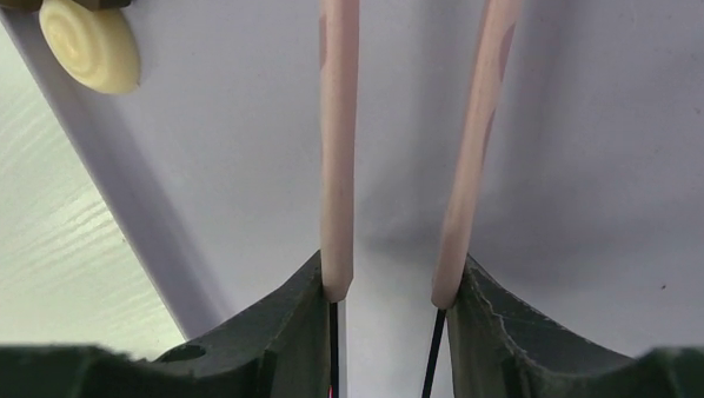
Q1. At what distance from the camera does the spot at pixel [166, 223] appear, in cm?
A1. It's roughly 19.5 cm from the lens.

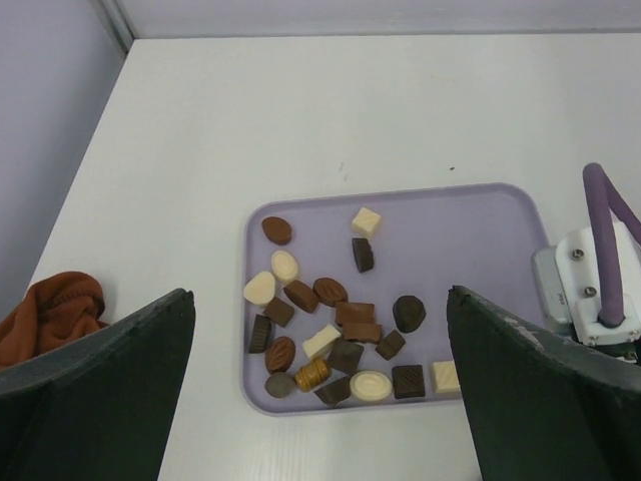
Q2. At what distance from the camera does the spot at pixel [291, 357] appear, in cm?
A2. It's roughly 39.3 cm from the lens.

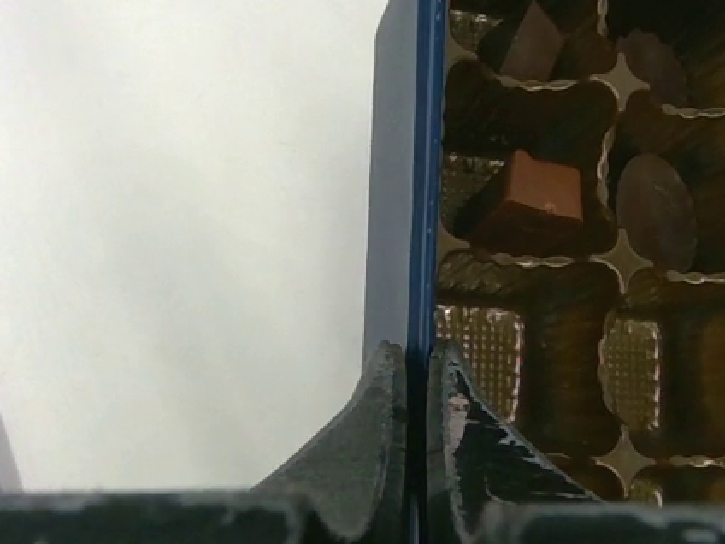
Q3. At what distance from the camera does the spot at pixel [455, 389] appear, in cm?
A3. It's roughly 11.3 cm from the lens.

